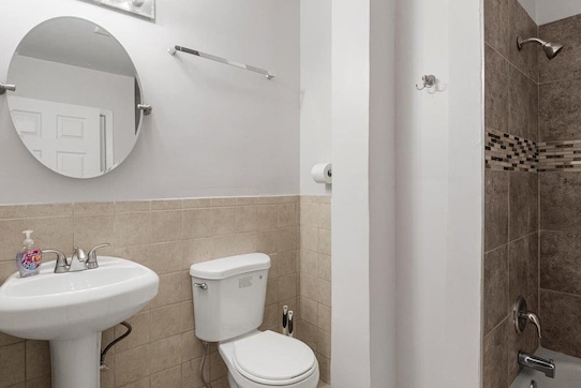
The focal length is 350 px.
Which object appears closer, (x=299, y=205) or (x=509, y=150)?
(x=509, y=150)

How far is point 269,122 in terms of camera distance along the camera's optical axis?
2.24 m

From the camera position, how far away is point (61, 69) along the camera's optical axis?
1.53 metres

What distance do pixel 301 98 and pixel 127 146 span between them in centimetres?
119

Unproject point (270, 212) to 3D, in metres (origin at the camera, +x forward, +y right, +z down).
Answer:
(2.20, -0.12, 0.12)

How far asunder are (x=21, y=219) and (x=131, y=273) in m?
0.46

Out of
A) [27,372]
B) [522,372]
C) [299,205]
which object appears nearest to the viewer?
[27,372]

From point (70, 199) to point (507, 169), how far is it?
196 cm

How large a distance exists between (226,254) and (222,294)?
27cm

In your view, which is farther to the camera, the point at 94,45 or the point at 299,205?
the point at 299,205

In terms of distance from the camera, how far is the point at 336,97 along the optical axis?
1.72 m

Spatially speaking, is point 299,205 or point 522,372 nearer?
point 522,372

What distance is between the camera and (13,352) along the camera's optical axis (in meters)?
1.39

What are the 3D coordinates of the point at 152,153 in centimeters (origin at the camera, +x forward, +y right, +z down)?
(176, -68, -20)

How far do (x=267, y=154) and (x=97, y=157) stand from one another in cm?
96

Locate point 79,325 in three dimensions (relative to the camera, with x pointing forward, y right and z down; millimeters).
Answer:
(1161, -688, 431)

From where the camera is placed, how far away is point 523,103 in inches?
69.4

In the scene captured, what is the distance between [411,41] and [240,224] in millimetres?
1309

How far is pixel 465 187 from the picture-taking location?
1430 millimetres

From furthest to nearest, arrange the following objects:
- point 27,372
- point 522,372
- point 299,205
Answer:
point 299,205 → point 522,372 → point 27,372

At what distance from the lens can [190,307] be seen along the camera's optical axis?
1846 mm

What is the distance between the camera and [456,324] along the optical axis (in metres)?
1.45

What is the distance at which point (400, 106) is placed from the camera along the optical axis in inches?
65.8
